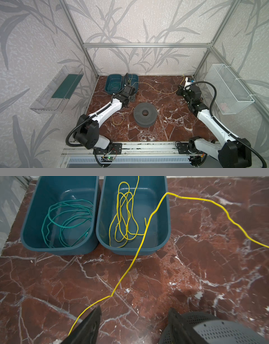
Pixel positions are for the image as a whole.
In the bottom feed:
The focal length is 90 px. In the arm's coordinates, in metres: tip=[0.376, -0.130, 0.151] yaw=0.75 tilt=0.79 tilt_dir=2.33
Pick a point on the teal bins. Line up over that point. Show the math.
Teal bins: pixel (58, 249)
Going straight down, the gripper lands at: (133, 302)
Gap right in the image ≈ -0.157 m
Gap up in the image ≈ 0.103 m
Image right, in the arm's axes = (cos(yaw), sin(yaw)) = (cos(0.75), sin(0.75)) = (0.732, 0.682)
Image up, in the arm's axes = (-sin(yaw), cos(yaw)) = (-0.682, 0.732)
Move = gap right · image right + gap up · image up = -0.157 · (0.732, 0.682) + 0.103 · (-0.682, 0.732) = (-0.185, -0.032) m
Target = tip + move = (0.376, -0.130) + (-0.185, -0.032) = (0.191, -0.162) m
Distance to move = √((-0.185)² + (-0.032)²) = 0.188 m
Lined up before moving (within 0.02 m)? 0.188 ≥ 0.02, so no
